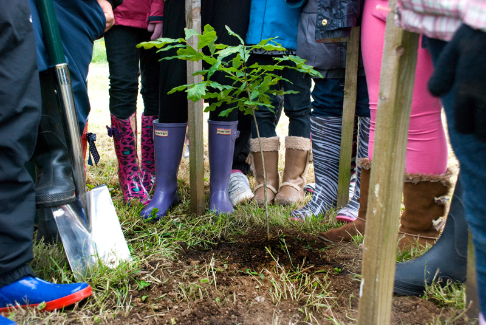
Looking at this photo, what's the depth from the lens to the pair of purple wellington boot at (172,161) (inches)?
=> About 61.3 inches.
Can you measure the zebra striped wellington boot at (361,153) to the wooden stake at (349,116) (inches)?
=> Looks like 5.3 inches.
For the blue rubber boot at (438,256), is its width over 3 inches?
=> Yes
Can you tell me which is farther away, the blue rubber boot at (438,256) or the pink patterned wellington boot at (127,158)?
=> The pink patterned wellington boot is further.
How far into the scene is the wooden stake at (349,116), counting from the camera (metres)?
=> About 1.469 metres.
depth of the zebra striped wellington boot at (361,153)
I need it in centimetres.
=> About 153.1 centimetres from the camera.
